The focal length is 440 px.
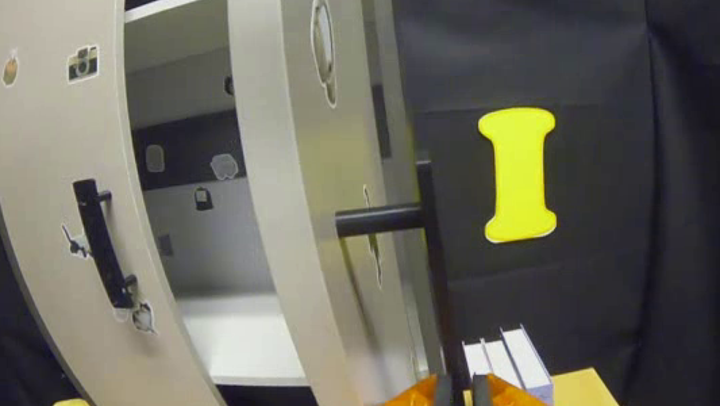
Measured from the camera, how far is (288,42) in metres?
0.12

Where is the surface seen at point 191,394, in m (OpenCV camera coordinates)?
(-0.208, 0.248, 0.435)

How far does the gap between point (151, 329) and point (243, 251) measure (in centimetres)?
32.6

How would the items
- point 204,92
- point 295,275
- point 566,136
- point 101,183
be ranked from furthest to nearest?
1. point 566,136
2. point 204,92
3. point 101,183
4. point 295,275

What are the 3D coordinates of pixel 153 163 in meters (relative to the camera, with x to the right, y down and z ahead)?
(-0.366, -0.072, 0.697)

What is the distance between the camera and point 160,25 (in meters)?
0.46

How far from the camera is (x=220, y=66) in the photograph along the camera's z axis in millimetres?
649

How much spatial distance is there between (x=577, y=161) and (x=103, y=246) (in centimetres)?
86.6

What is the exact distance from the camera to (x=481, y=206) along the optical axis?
0.86 meters

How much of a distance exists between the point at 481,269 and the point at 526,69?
1.604ft

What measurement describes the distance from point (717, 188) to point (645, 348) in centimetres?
51.7

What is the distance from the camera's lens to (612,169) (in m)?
0.84

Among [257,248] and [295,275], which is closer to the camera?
[295,275]

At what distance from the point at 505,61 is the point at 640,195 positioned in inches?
18.67

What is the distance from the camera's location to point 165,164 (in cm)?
69.6

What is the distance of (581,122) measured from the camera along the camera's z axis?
820mm

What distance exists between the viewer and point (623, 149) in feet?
2.72

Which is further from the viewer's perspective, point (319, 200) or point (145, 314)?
point (145, 314)

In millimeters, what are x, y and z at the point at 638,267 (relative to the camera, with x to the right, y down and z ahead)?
(660, 187, 879)

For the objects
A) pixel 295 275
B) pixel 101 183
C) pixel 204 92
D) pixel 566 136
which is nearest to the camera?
pixel 295 275

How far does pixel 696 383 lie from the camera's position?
2.395 feet

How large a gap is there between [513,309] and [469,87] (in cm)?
55.7
